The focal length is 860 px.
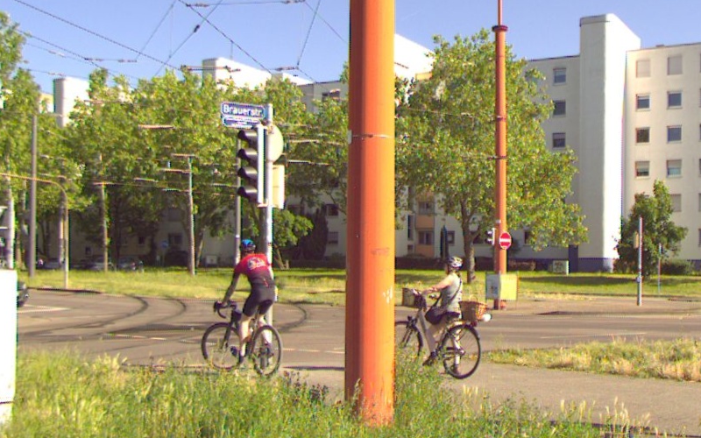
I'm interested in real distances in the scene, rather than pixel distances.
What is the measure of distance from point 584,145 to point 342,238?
6554cm

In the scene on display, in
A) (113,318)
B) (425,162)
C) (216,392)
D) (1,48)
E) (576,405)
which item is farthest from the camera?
(425,162)

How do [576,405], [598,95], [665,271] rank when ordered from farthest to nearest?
[598,95] > [665,271] > [576,405]

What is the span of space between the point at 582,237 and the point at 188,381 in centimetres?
6548

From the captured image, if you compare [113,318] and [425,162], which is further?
[425,162]

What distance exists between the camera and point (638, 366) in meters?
11.9

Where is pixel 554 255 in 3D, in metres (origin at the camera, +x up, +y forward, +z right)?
(-2.74, 66.00, 15.95)

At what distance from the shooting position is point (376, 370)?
755 centimetres

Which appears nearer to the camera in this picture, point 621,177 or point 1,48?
point 1,48

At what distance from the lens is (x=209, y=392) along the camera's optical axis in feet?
26.0

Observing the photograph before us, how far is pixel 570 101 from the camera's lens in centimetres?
7514

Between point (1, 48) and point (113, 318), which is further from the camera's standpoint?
point (1, 48)

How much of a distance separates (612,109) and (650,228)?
592 inches

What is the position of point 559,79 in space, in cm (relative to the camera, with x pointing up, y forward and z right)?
(1189, 7575, 1862)

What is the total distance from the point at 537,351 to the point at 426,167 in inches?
1478

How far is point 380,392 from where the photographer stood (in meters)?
7.56

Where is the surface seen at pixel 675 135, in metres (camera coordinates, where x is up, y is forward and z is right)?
(6.72, 70.18, 27.06)

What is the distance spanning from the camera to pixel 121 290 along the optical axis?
38314 millimetres

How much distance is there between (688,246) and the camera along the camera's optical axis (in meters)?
69.1

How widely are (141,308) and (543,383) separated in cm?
1982

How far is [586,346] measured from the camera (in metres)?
13.4

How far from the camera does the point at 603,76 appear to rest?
69520mm

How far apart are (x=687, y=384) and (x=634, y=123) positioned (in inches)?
2727
